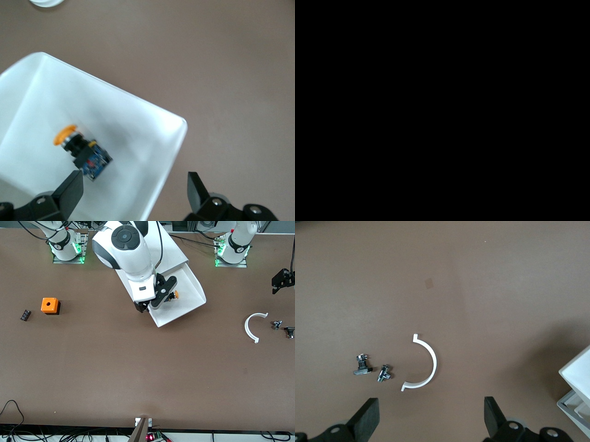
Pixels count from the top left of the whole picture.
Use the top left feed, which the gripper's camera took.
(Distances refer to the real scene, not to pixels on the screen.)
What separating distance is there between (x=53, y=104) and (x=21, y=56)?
368 millimetres

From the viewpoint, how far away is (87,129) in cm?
28.2

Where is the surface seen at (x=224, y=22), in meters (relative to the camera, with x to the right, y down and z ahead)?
(0.195, -0.228, 0.454)

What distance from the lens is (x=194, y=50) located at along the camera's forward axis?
1.517ft

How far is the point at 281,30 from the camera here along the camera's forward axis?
17.14 inches

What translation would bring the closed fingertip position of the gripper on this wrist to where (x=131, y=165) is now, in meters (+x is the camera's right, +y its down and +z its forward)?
(-0.016, 0.022, 0.108)

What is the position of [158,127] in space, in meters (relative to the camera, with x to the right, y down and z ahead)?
(0.015, 0.025, 0.269)

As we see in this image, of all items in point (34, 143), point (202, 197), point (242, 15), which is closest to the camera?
point (202, 197)

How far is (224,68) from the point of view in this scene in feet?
1.479

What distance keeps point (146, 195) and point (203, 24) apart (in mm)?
428

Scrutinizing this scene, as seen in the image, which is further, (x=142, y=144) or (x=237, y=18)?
(x=237, y=18)

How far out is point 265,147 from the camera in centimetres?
43.1

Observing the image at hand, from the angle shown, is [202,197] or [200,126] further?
[200,126]

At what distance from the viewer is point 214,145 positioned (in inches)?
17.66

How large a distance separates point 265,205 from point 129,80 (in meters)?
0.459

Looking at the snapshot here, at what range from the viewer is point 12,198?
11.17 inches

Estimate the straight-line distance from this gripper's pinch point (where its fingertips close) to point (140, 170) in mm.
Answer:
109

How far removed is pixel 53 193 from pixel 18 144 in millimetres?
238

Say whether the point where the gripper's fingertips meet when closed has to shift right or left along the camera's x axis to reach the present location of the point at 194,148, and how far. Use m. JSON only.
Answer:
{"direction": "right", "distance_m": 0.128}

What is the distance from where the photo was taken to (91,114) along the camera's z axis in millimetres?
283

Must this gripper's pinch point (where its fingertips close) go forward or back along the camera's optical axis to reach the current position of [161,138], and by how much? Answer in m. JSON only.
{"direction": "forward", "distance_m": 0.104}

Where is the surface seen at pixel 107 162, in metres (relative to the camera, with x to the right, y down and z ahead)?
(-0.058, 0.072, 0.251)

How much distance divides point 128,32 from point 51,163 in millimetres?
377

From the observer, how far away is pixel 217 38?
0.455 m

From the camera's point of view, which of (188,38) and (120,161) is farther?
(188,38)

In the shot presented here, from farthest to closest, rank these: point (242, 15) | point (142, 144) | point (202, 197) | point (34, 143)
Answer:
1. point (242, 15)
2. point (34, 143)
3. point (142, 144)
4. point (202, 197)

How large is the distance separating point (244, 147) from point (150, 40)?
0.367m
